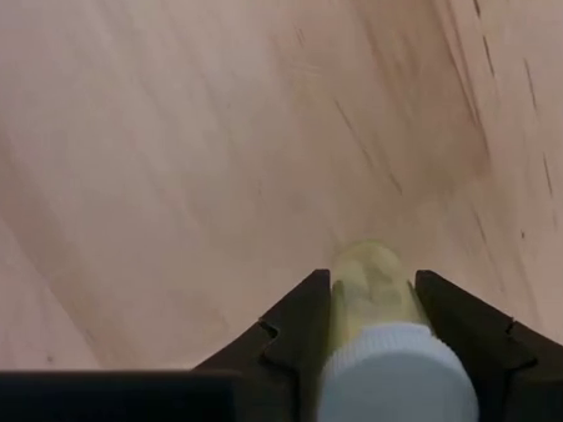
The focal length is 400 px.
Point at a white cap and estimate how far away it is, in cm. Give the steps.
Location: (396, 386)
Edges: (322, 380), (468, 380)
Span in pixels = 468 - 322 = 146 px
Physical span: about 2.3 cm
Distance from the camera = focal length * physical span / span in pixels = 400 * 2.3 / 146 = 6.3 cm
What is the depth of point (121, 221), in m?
0.121
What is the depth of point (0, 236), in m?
0.122
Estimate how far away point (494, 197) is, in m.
0.117
